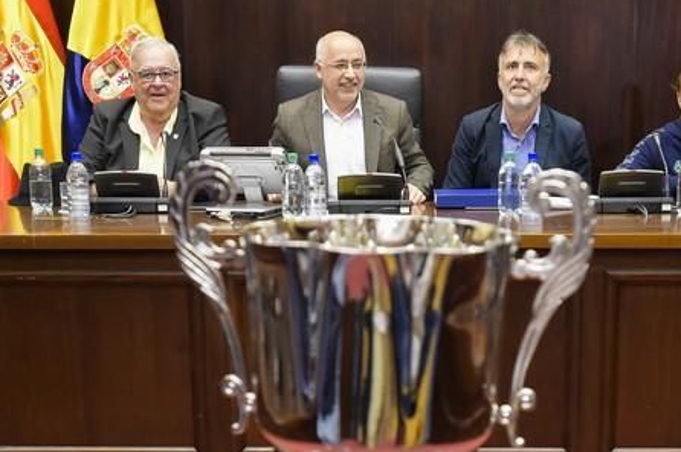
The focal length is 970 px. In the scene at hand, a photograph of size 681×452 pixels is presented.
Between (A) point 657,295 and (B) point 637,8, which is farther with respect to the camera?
(B) point 637,8

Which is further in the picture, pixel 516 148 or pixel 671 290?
pixel 516 148

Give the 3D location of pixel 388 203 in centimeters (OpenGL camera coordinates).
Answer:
(13, 6, -263)

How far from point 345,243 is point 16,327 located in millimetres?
1905

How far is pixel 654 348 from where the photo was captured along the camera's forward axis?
2328 millimetres

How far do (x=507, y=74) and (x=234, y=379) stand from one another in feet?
9.89

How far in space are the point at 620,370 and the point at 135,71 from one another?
1.94m

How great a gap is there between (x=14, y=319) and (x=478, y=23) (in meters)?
2.47

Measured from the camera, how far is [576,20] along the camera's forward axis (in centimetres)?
410

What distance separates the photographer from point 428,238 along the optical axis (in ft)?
2.28

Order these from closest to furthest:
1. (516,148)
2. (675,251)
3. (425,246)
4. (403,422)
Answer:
(403,422), (425,246), (675,251), (516,148)

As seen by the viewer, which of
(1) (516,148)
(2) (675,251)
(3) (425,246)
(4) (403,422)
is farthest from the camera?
(1) (516,148)

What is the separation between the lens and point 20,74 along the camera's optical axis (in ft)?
12.9

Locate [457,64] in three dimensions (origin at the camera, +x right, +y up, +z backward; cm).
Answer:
(50, 69, -416)

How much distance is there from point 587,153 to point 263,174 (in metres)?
1.44

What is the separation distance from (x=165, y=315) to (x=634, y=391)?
45.9 inches

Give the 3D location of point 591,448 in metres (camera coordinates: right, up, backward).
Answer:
(0.63, -0.55, -2.38)

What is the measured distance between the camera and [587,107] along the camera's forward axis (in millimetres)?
4175

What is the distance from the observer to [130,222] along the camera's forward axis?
2.59m

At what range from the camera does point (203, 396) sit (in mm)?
2396

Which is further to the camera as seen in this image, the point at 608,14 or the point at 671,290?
the point at 608,14

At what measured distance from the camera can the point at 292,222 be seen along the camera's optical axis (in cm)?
67

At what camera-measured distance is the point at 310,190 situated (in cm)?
268
